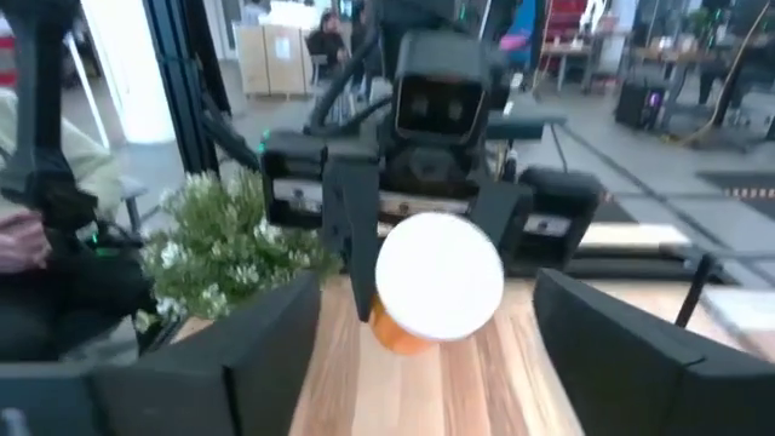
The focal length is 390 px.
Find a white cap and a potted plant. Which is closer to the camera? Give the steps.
White cap: pixel (440, 267), depth ≈ 13.7 cm
Potted plant: pixel (222, 256), depth ≈ 33.1 cm
Compare the depths: 13.7 < 33.1
Closer to the camera: white cap
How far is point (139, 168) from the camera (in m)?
3.158
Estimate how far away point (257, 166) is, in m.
0.498
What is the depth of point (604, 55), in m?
4.857
